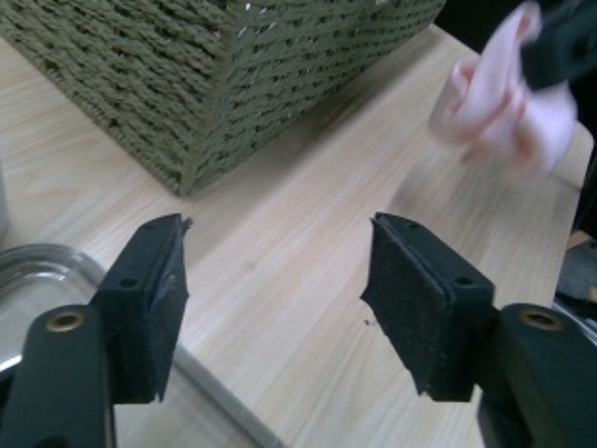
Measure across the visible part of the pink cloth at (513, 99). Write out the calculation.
Physical size ≈ 5.7 cm
Edges: (477, 60), (562, 153)
Apparent size = √((562 - 477)² + (153 - 60)²) = 126 px
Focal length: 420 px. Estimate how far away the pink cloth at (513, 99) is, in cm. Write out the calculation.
Distance from the camera = focal length · physical size / apparent size = 420 · 5.7 / 126 = 19.0 cm
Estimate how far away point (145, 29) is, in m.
0.168
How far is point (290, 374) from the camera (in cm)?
18.4
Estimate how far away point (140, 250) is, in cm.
8.6
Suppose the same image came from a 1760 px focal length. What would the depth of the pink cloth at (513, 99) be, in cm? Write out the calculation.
Distance from the camera = focal length · physical size / apparent size = 1760 · 5.7 / 126 = 79.6 cm
